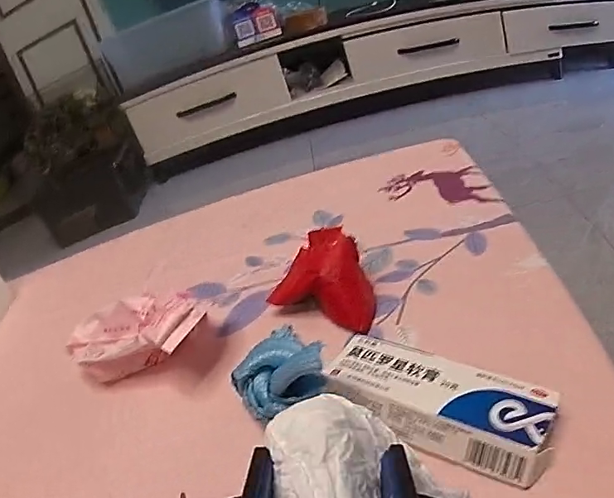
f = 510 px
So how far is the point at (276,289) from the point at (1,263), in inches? ~85 in
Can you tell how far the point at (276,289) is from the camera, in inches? ~15 in
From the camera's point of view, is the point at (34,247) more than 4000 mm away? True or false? False
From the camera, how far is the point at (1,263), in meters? ~2.05 m
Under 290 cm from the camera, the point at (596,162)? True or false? True
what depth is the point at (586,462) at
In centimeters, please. ~21 cm
